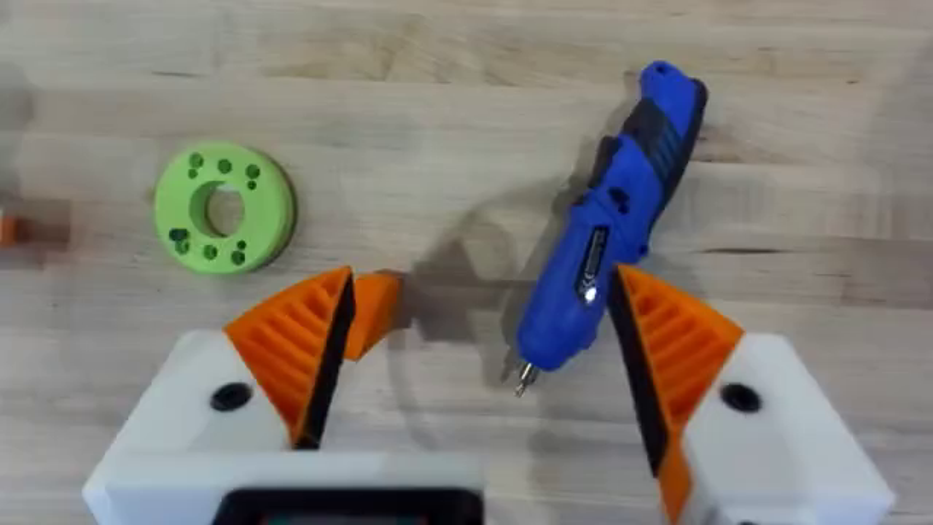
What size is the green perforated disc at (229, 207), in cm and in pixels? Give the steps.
Actual size ≈ 9.0 cm
Edge pixels: (155, 207), (293, 207)
Size in the image = 293 − 155 = 138 px
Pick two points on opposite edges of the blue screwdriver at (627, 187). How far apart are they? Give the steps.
Actual size ≈ 19.9 cm
Edge pixels: (544, 369), (681, 71)
Size in the image = √((681 − 544)² + (369 − 71)²) = 328 px
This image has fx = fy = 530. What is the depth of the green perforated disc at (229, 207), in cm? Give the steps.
Distance = focal length × actual size / size in the image = 530 × 9.0 / 138 = 34.6 cm
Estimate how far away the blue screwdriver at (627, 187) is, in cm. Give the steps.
Distance = focal length × actual size / size in the image = 530 × 19.9 / 328 = 32.2 cm
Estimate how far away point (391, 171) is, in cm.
36.5
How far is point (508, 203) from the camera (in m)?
0.362
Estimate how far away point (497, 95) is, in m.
0.360
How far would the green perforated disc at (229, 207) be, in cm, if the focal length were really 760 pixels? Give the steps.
Distance = focal length × actual size / size in the image = 760 × 9.0 / 138 = 49.6 cm
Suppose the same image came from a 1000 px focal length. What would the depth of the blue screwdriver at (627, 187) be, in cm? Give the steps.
Distance = focal length × actual size / size in the image = 1000 × 19.9 / 328 = 60.7 cm
